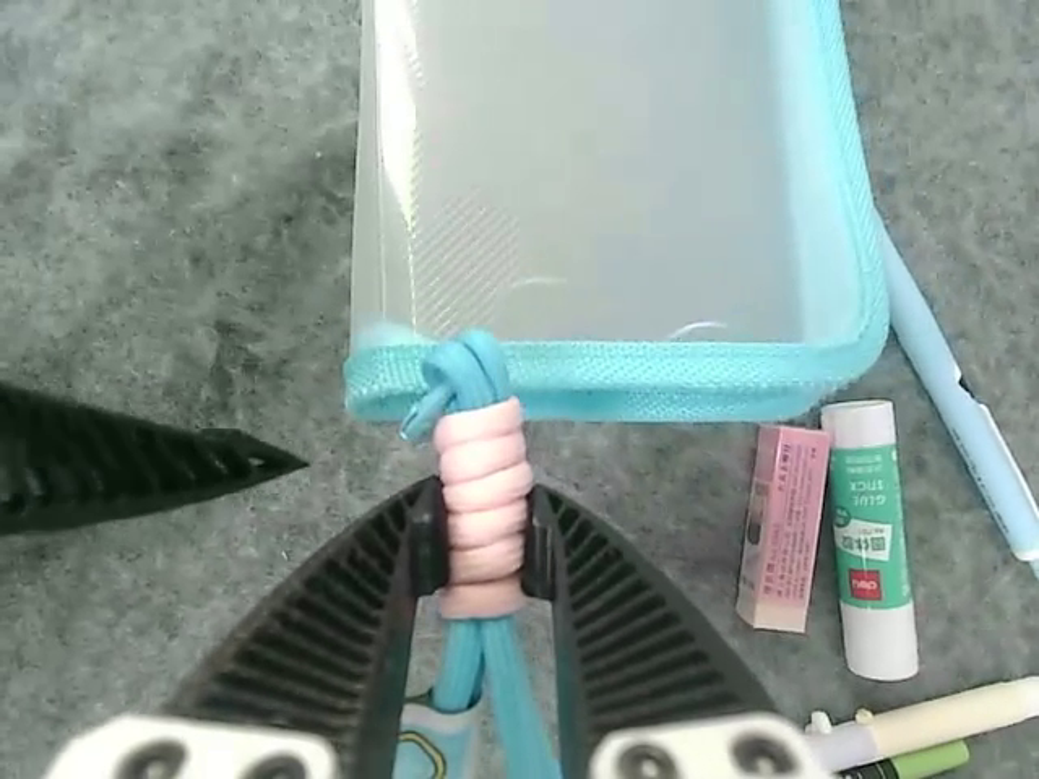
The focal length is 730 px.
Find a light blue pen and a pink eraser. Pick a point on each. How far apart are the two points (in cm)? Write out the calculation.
Light blue pen: pixel (960, 406), depth: about 22.3 cm
Pink eraser: pixel (783, 526), depth: about 21.1 cm
Gap across the image: about 6.7 cm
Depth gap = 22.3 - 21.1 = 1.2 cm
Distance = sqrt(gap across the image^2 + depth gap^2) = sqrt(6.7^2 + 1.2^2) = 6.8 cm
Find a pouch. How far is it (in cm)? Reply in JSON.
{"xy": [601, 180], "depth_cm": 21.7}
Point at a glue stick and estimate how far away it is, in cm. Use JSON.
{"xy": [870, 536], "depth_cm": 21.3}
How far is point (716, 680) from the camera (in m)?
0.084
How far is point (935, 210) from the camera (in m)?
0.233
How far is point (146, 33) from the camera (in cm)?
20.4
